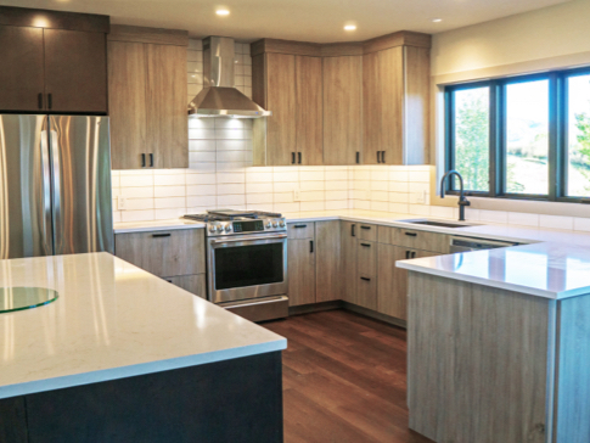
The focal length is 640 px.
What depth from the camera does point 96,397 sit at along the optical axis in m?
1.49

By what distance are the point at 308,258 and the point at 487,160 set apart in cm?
169

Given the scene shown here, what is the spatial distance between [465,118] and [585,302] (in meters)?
3.01

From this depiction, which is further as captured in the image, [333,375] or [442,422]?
[333,375]

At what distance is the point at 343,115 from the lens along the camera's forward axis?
5772 millimetres

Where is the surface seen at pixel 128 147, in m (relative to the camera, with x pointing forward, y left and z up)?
(4.99, 1.30, 0.57)

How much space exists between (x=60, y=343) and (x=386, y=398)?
231cm

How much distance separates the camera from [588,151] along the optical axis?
4.28m

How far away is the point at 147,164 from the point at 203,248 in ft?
2.63

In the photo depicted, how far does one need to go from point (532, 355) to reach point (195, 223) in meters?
3.15

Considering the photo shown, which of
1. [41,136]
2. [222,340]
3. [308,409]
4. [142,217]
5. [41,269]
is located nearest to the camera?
[222,340]

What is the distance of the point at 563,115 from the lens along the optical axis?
4.43 metres

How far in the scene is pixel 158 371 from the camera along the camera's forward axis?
1537mm

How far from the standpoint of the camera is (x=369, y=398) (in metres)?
3.56

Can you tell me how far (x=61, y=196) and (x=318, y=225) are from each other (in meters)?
2.12

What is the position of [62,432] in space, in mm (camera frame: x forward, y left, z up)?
(1468, 532, -483)

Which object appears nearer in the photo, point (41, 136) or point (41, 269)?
point (41, 269)

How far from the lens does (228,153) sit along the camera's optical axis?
226 inches

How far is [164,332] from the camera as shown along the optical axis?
5.71ft

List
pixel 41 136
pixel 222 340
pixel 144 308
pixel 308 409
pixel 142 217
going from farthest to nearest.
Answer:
pixel 142 217 → pixel 41 136 → pixel 308 409 → pixel 144 308 → pixel 222 340

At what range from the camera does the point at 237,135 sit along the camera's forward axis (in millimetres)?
5766

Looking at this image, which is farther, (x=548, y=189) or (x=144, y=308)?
(x=548, y=189)

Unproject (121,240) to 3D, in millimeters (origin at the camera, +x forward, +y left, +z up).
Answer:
(4753, 1291, -140)
